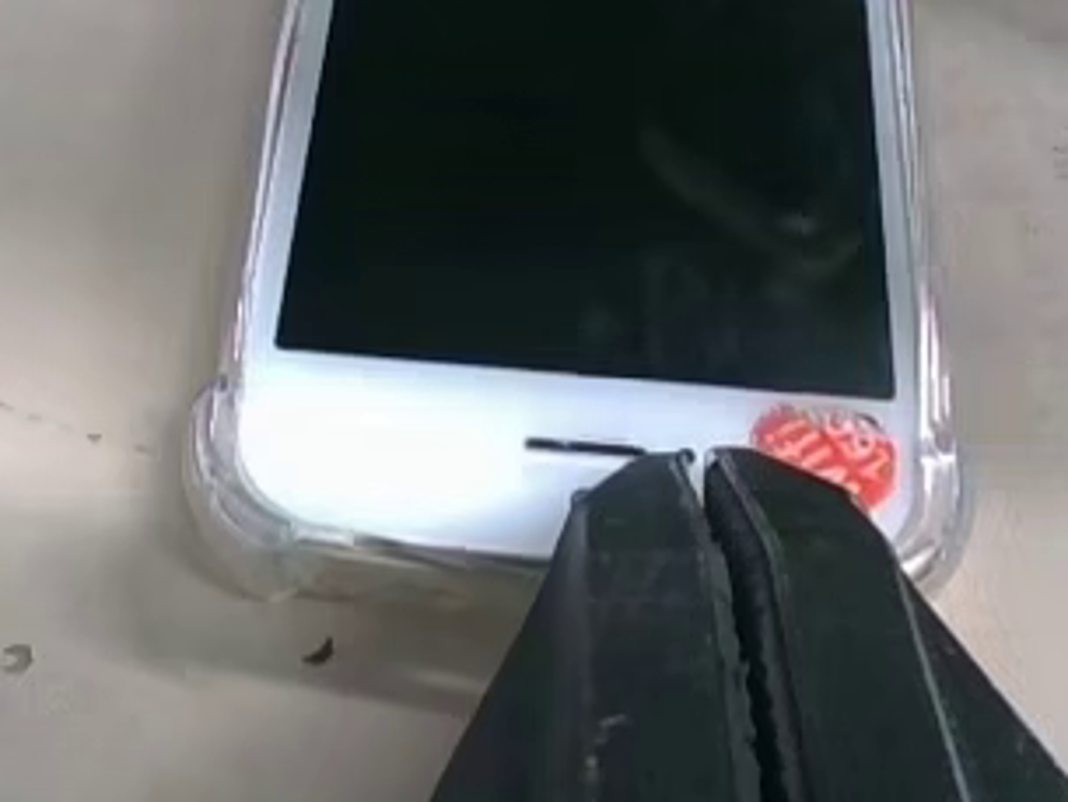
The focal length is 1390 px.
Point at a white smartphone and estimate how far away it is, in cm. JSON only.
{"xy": [590, 204], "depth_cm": 11.7}
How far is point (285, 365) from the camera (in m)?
0.107
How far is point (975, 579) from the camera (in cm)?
11.5
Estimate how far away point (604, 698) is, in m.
0.066
